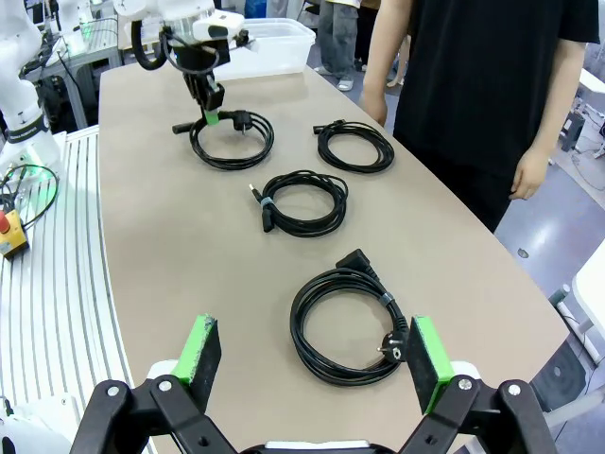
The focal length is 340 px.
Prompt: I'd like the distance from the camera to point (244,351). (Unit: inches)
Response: 15 in

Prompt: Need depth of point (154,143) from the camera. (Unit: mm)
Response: 623 mm

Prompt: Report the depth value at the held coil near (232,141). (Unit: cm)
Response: 64 cm

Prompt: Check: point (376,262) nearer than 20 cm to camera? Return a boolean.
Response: False

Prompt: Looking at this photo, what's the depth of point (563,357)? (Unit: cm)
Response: 90 cm

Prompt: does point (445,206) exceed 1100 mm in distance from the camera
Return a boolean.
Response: False

